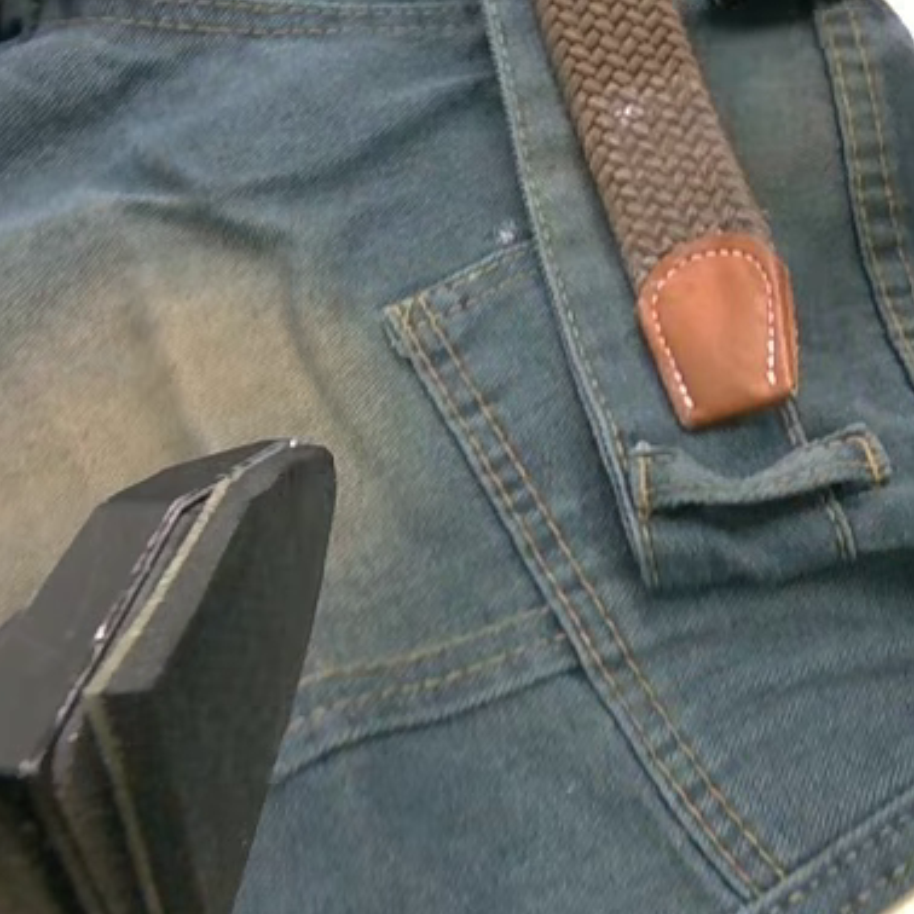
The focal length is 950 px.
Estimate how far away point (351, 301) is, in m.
0.185
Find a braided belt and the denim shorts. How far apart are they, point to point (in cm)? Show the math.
Braided belt: pixel (629, 100), depth ≈ 20.1 cm
Denim shorts: pixel (187, 291), depth ≈ 17.9 cm
Gap across the image ≈ 9.5 cm
Depth gap = 20.1 - 17.9 = 2.2 cm
Distance = √(gap across the image² + depth gap²) = √(9.5² + 2.2²) = 9.8 cm
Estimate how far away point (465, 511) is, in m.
0.175
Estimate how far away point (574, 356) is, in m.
0.186
